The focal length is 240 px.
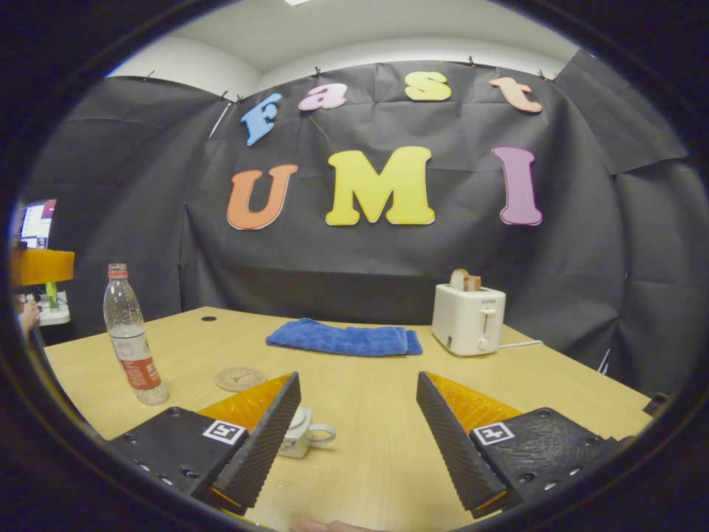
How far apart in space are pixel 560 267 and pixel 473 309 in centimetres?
44.2

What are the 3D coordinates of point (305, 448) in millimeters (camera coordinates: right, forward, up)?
(-53, 183, -215)

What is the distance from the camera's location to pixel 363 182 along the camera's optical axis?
2.561 ft

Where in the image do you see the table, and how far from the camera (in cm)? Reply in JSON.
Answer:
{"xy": [375, 384], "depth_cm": 37.2}

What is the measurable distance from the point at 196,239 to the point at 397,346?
919 mm

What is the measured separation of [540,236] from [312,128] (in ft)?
3.078

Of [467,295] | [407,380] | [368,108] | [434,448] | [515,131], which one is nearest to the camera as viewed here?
[434,448]

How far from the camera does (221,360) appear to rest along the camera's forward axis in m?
0.414

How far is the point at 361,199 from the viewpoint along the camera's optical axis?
2.569ft

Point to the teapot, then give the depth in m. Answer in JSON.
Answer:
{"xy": [302, 433], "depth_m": 0.173}

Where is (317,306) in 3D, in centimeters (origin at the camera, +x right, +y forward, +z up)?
(-12.6, 82.5, -15.5)

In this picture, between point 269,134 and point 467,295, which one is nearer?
point 467,295

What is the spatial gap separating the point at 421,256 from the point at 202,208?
0.882m

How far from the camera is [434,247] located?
28.17 inches

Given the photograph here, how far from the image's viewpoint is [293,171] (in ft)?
2.781

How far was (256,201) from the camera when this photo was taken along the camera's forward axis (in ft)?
2.811

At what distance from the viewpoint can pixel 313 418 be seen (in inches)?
10.34

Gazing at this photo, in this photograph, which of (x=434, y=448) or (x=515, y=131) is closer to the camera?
(x=434, y=448)

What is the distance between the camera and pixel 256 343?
21.04 inches
